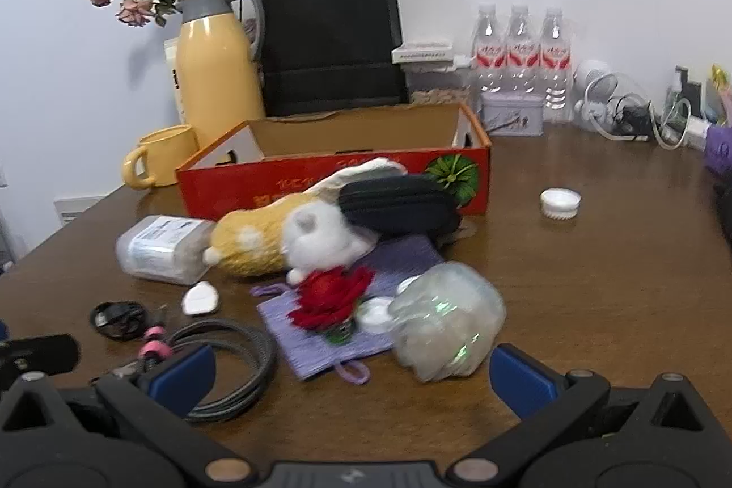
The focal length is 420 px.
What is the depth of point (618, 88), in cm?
62.9
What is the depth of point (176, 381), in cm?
10.3
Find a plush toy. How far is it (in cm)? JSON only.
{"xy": [320, 240], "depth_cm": 27.2}
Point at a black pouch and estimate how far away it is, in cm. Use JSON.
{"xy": [398, 204], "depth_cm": 25.9}
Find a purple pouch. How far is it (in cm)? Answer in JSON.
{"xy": [396, 261], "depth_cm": 31.9}
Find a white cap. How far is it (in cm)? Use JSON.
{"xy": [559, 202], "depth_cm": 37.7}
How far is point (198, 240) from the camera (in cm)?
34.9
